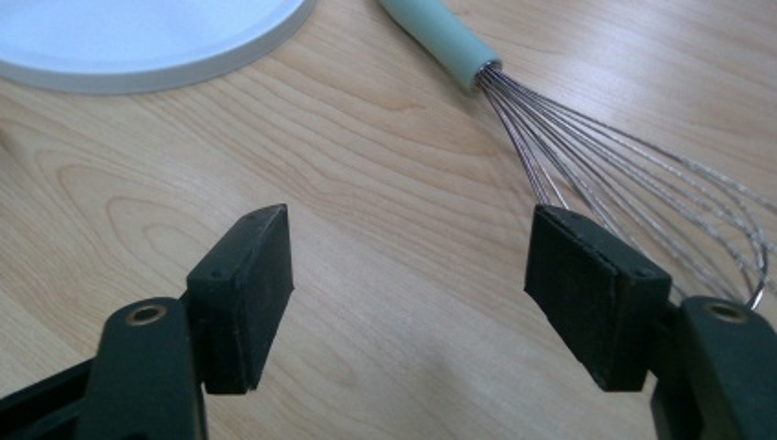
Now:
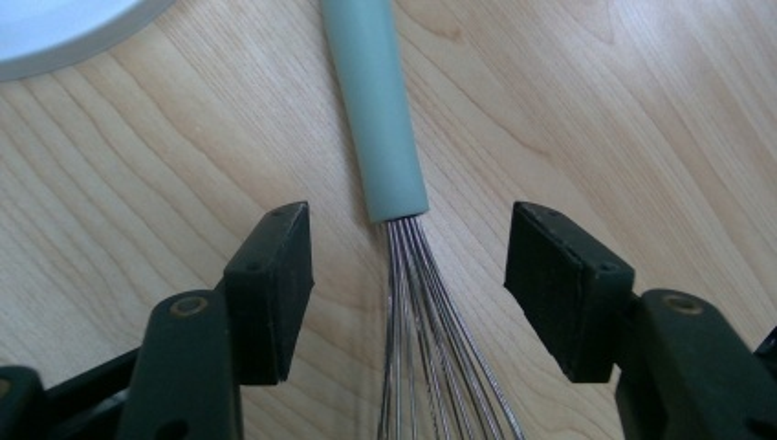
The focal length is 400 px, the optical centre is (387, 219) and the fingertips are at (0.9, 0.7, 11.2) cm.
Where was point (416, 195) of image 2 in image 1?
[484, 50]
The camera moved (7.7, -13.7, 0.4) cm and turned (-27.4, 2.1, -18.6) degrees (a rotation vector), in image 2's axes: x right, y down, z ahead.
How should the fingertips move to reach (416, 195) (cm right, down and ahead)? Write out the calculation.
Same point in image 1: (484, 50)
Lens distortion: small
Corrected for the turn = (484, 50) rotated by (27.4, -2.1, 18.6) degrees = (609, -188)
Parallax in y = -188 - 195 = -383 px
Pixels from centre = -188 - 219 = -407 px
Depth = (focal length * move down - pixels from centre * move ahead) / parallax = (400 * (-13.7) - (-407) * 0.4) / (-383) = (-5480 - (-162.8)) / (-383) = -5317.2 / (-383) = 13.9 cm
Right of the camera = (x - centre x) * depth / focal length = (416 - 387) * 13.9 / 400 = 1.0 cm
Down from the camera = (y - centre y) * depth / focal length = (195 - 219) * 13.9 / 400 = -0.8 cm
Offset = (right, down, depth) - fingertips = (1.0, -0.8, 13.9) - (0.9, 0.7, 11.2) = (0.1, -1.5, 2.7) cm
Between the fingers? no
